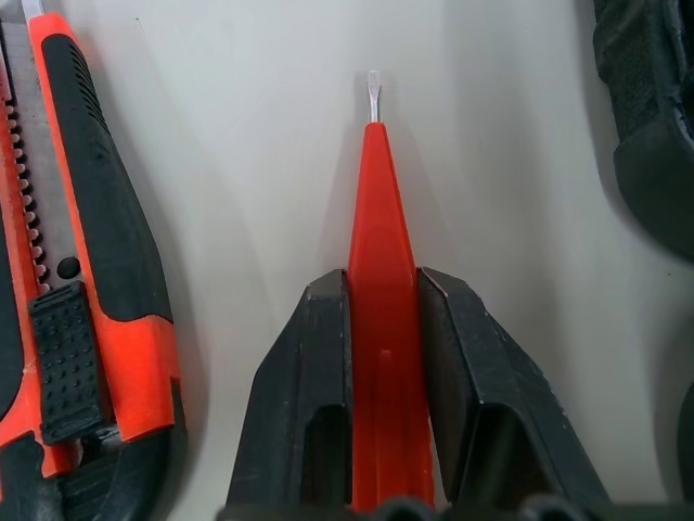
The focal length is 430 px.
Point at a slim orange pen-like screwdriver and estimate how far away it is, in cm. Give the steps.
Pixel: (380, 218)
Endpoints: (350, 292), (418, 290)
Apparent size = sqrt((418 - 350)^2 + (292 - 290)^2) = 68 px
Actual size: about 1.4 cm
Depth = focal length * actual size / apparent size = 430 * 1.4 / 68 = 8.9 cm
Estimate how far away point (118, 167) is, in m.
0.102
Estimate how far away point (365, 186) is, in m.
0.097
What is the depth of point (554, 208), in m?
0.104
